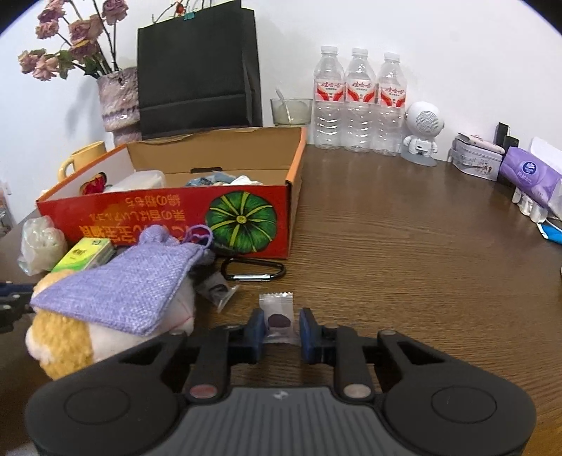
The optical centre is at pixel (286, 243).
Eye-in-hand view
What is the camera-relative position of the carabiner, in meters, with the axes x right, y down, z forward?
[-0.030, 0.019, 0.208]
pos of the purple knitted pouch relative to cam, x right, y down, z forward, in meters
[-0.074, 0.020, 0.108]
